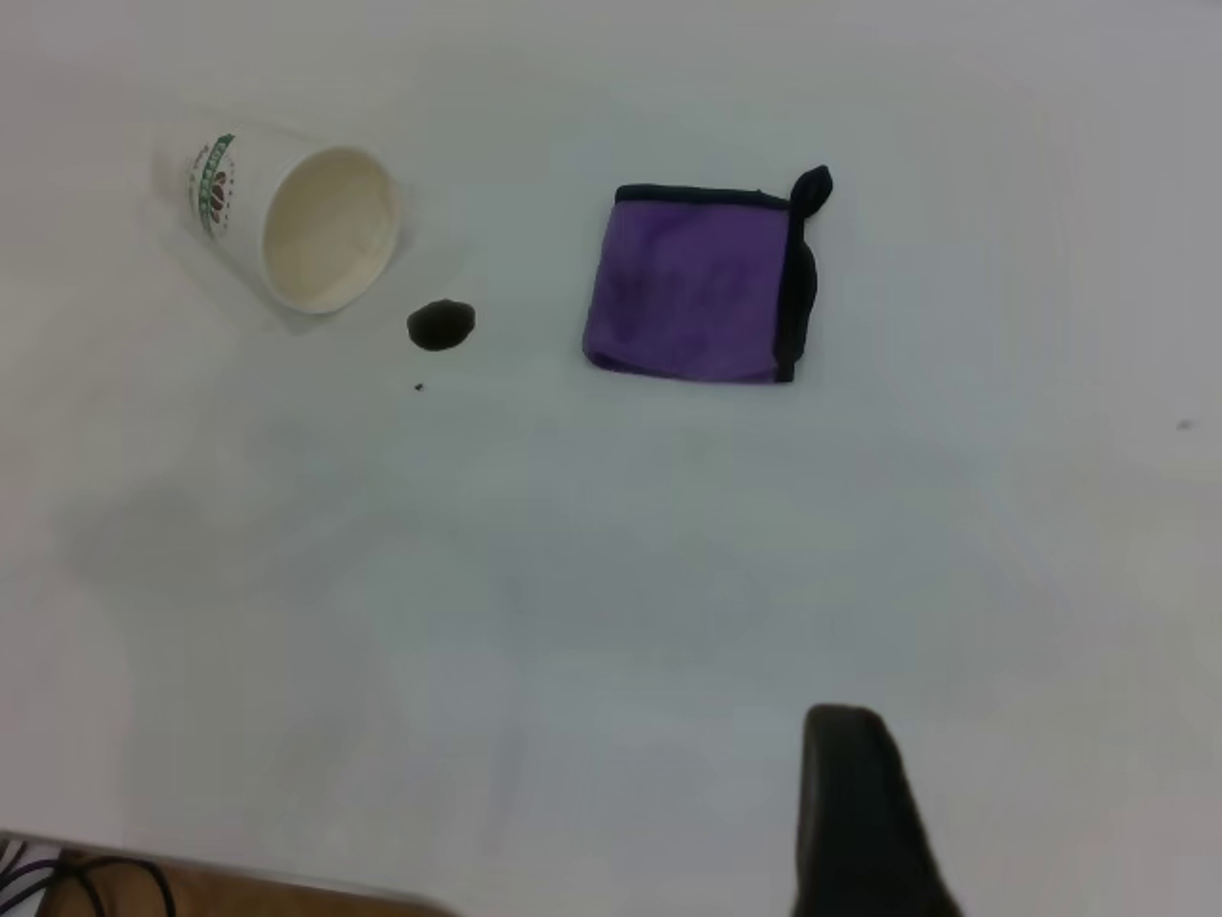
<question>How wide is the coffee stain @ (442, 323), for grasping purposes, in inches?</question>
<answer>~1.4 in</answer>
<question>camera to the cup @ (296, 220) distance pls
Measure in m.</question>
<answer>~0.601 m</answer>
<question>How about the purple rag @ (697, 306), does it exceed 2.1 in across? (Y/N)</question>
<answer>Y</answer>
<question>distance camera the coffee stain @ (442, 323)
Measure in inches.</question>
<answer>~24.0 in</answer>
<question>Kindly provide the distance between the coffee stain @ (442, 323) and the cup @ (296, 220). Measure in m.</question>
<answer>~0.090 m</answer>
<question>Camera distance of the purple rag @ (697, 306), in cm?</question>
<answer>~59.3 cm</answer>
